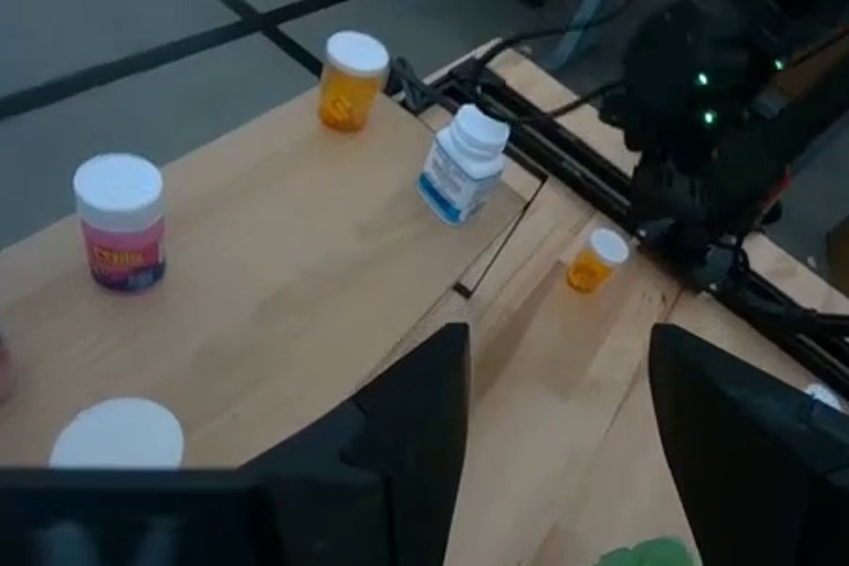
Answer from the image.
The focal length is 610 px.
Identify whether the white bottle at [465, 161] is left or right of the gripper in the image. left
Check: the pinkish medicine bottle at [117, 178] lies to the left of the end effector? yes
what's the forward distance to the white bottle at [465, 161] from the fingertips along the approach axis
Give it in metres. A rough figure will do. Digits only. 0.32
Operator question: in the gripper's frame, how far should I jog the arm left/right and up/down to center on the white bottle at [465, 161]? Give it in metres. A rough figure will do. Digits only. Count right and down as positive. (-0.04, 0.03)
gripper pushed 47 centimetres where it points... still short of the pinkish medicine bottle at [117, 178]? no
